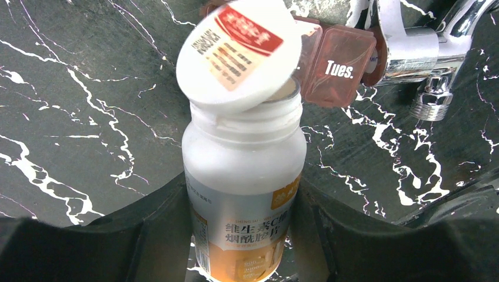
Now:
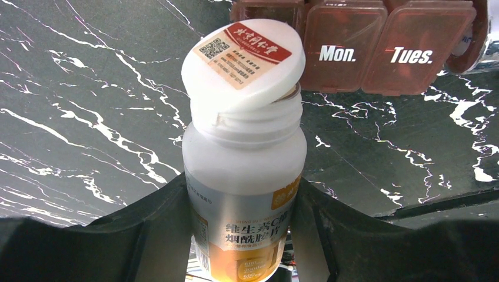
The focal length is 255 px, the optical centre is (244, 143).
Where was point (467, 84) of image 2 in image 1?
[379, 108]
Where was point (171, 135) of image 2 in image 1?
[114, 171]
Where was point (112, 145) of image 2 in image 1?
[32, 190]
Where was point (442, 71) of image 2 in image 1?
[360, 96]
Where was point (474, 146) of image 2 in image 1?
[394, 168]
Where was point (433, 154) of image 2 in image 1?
[366, 179]
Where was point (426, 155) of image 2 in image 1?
[361, 181]
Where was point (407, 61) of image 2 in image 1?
[336, 74]
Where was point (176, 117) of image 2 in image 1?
[124, 147]
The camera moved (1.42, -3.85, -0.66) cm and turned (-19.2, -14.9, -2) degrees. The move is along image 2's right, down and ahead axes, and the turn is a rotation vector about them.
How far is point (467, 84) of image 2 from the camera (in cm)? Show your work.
Match in image 1: (379, 108)
Lens distortion: small
With the camera's turn undone = (379, 108) rotated by (19.2, 14.9, 2) degrees = (510, 1)
Disparity in y = 1 - 84 = -83 px
Pixels from centre = 1 - 143 = -142 px
Depth = (focal length · move down - pixels from centre · move ahead) / disparity = (255 · (-3.85) - (-142) · (-0.66)) / (-83) = (-981.75 - 93.72) / (-83) = -1075.47 / (-83) = 13.0 cm
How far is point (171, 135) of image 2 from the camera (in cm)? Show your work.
Match in image 1: (114, 171)
Lens distortion: small
With the camera's turn undone = (114, 171) rotated by (19.2, 14.9, 2) degrees = (189, 82)
Disparity in y = 82 - 135 = -53 px
Pixels from centre = 82 - 143 = -61 px
Depth = (focal length · move down - pixels from centre · move ahead) / disparity = (255 · (-3.85) - (-61) · (-0.66)) / (-53) = (-981.75 - 40.26) / (-53) = -1022.01 / (-53) = 19.3 cm
